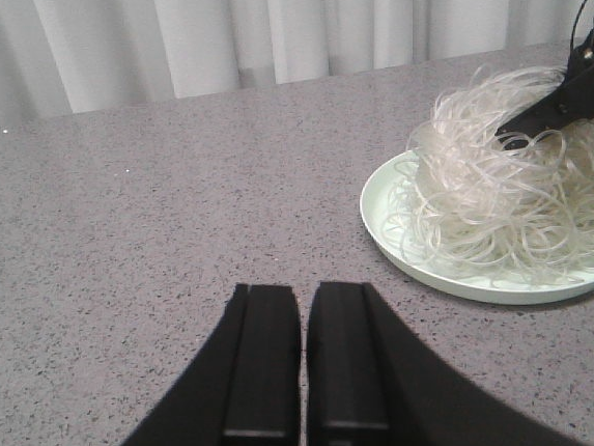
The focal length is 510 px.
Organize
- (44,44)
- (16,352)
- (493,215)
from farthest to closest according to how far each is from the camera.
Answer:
(44,44), (16,352), (493,215)

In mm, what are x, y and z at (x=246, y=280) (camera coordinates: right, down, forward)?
(-34, 39, 346)

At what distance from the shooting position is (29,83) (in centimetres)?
66.8

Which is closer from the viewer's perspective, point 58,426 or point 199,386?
point 199,386

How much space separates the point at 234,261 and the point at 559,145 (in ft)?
0.730

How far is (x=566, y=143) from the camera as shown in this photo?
30.0 centimetres

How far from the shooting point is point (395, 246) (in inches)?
13.76

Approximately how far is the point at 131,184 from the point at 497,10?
19.19 inches

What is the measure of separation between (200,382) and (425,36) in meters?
0.681

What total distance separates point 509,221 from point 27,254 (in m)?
0.349

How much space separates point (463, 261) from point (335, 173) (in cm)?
16.6

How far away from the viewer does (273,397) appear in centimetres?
7.8

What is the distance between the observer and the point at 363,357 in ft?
0.294

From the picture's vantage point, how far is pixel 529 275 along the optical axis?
31.4cm

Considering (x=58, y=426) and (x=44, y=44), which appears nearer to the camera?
(x=58, y=426)

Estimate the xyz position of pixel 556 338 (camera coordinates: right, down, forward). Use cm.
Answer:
(14.0, 6.2, 27.8)

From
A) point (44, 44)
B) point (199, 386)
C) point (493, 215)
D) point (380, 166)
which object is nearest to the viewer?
point (199, 386)

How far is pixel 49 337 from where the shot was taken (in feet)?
1.065

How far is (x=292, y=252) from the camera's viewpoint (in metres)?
0.365

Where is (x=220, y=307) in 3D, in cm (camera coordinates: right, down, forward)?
(-4.9, 5.4, 32.8)

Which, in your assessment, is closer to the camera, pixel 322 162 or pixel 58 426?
pixel 58 426

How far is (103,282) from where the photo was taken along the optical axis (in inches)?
14.24

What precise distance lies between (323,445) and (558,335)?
9.73 inches
